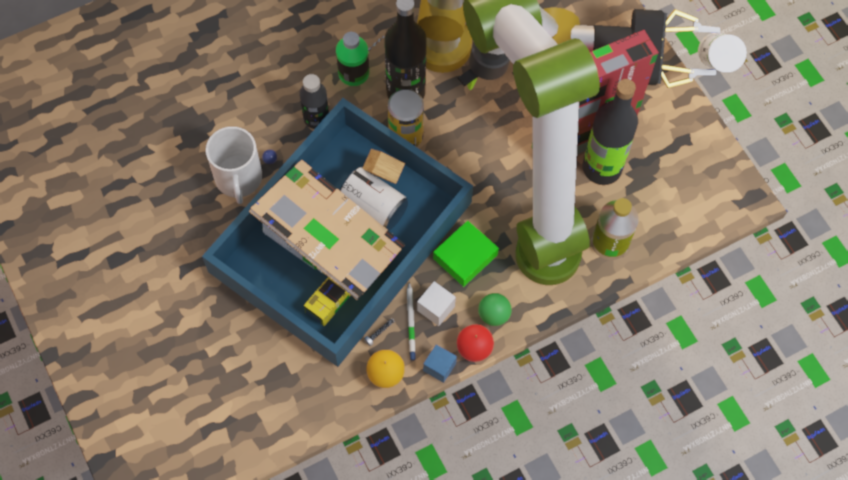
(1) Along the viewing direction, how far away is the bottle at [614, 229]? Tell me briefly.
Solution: The z-distance from the camera to the bottle at [614, 229] is 2.29 metres.
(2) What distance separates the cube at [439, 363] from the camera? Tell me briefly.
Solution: The cube at [439, 363] sits 2.28 metres from the camera.
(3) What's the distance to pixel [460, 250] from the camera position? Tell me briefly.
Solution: The distance between the lens and pixel [460, 250] is 2.37 metres.
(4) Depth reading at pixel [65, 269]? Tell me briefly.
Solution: The z-distance from the camera to pixel [65, 269] is 2.38 metres.
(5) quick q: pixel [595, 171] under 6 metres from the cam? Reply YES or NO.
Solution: YES
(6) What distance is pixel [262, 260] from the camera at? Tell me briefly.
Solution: The camera sees pixel [262, 260] at a depth of 2.39 metres.
